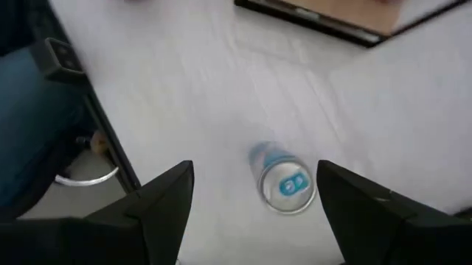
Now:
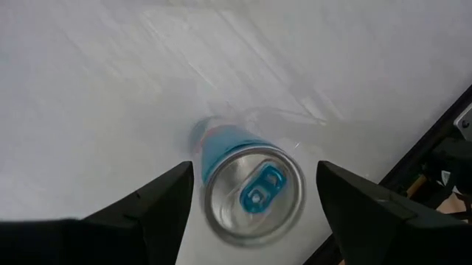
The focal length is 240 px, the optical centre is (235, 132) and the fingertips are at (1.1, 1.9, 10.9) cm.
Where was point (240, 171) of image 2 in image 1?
[283, 170]
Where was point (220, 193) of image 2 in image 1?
[269, 179]
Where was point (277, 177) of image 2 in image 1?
[303, 179]
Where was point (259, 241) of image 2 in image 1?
[282, 213]
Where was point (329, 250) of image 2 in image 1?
out of view
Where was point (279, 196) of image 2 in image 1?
[301, 190]
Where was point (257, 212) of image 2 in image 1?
[286, 195]
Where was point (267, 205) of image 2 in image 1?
[293, 193]
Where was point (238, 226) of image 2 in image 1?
[274, 200]
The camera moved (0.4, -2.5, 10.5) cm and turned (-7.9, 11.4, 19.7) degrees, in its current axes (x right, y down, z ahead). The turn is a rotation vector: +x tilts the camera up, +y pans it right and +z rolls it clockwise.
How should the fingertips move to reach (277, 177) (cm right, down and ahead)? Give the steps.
In image 1: (303, 179)
Lens distortion: small
Without the rotation = (303, 179) rotated by (7.9, -11.4, -19.7) degrees = (260, 128)
Disparity in y = 128 - 177 = -49 px
Pixels from centre = 128 - 132 = -4 px
Depth = (focal length × move down - pixels from centre × move ahead) / disparity = (240 × (-2.5) - (-4) × 10.5) / (-49) = (-600 - (-42)) / (-49) = -558 / (-49) = 11.4 cm
Right of the camera = (x - centre x) × depth / focal length = (277 - 235) × 11.4 / 240 = 2.0 cm
Down from the camera = (y - centre y) × depth / focal length = (177 - 132) × 11.4 / 240 = 2.1 cm
From the fingertips = (right, down, depth) - fingertips = (2.0, 2.1, 11.4) - (1.1, 1.9, 10.9) = (0.9, 0.2, 0.5) cm
Would closing now pinch that exact spot? yes
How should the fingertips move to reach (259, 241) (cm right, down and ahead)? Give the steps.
In image 1: (282, 213)
Lens distortion: small
Without the rotation = (282, 213) rotated by (7.9, -11.4, -19.7) degrees = (251, 165)
Disparity in y = 165 - 241 = -76 px
Pixels from centre = 165 - 132 = 33 px
Depth = (focal length × move down - pixels from centre × move ahead) / disparity = (240 × (-2.5) - 33 × 10.5) / (-76) = (-600 - 346.5) / (-76) = -946.5 / (-76) = 12.5 cm
Right of the camera = (x - centre x) × depth / focal length = (259 - 235) × 12.5 / 240 = 1.2 cm
Down from the camera = (y - centre y) × depth / focal length = (241 - 132) × 12.5 / 240 = 5.7 cm
From the fingertips = (right, down, depth) - fingertips = (1.2, 5.7, 12.5) - (1.1, 1.9, 10.9) = (0.1, 3.8, 1.6) cm
Would closing now pinch that exact spot? no
